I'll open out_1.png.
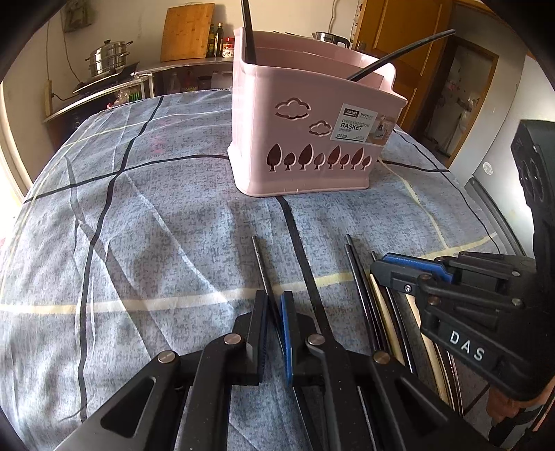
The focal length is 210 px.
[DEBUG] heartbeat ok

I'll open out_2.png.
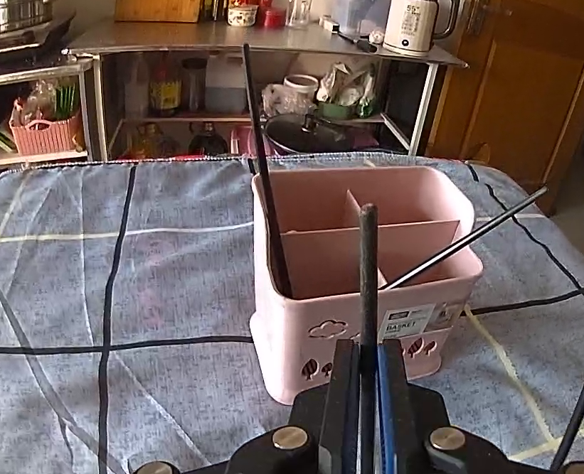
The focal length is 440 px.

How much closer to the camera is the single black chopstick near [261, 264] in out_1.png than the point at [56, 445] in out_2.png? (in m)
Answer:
0.116 m
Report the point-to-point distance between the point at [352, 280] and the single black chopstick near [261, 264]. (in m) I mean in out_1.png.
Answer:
0.065 m
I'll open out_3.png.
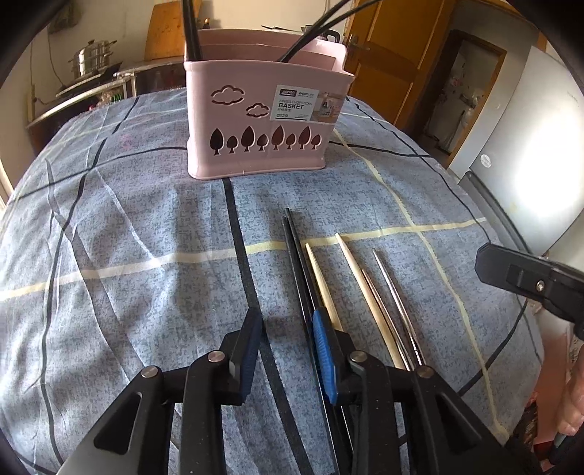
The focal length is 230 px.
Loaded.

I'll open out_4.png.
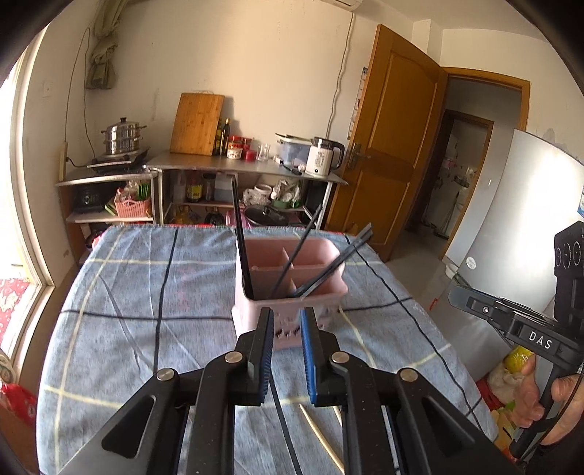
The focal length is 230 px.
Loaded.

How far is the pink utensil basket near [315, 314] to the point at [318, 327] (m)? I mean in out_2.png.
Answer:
0.016 m
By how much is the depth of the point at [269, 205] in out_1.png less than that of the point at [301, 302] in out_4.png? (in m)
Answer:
0.106 m
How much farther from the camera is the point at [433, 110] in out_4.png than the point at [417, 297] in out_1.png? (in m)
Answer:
1.117 m
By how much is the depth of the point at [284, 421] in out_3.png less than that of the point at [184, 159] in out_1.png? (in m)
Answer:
0.100 m
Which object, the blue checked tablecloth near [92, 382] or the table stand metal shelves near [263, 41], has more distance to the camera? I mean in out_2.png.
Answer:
the table stand metal shelves
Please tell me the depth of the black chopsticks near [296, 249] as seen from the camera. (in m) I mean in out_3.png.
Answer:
0.157 m
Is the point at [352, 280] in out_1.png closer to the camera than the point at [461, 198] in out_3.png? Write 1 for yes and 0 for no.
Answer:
1
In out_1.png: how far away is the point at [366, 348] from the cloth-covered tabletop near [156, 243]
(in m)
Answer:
0.157 m
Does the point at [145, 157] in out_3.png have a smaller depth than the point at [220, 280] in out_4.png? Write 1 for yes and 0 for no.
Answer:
1
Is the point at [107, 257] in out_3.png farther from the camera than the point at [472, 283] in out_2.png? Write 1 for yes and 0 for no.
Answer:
0
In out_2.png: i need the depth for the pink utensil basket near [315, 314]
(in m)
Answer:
0.255 m
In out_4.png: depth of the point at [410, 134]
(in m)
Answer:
1.317 m
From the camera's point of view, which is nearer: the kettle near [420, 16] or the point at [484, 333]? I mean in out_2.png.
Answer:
the point at [484, 333]
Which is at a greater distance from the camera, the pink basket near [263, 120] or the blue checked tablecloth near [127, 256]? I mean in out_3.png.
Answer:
the pink basket
